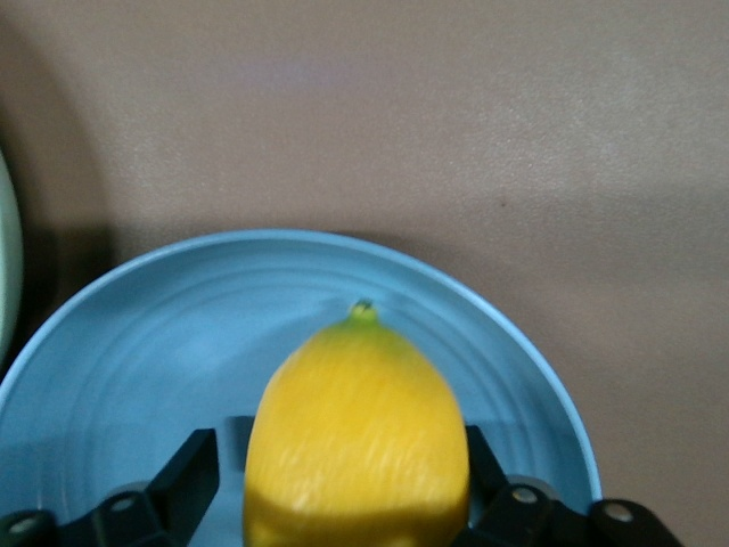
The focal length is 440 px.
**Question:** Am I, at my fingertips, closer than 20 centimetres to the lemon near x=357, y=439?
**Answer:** yes

